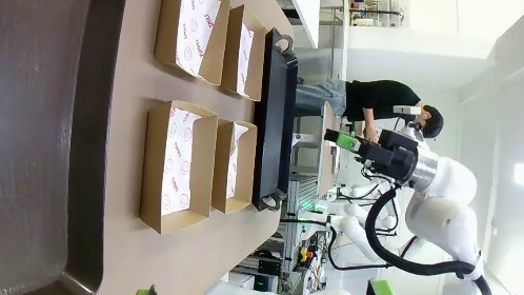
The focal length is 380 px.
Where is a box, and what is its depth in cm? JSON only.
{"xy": [205, 128], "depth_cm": 51.5}
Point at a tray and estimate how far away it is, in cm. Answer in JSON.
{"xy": [27, 19], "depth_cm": 21.8}
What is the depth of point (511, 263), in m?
2.933
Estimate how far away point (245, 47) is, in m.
0.657
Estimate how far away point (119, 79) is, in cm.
34.0
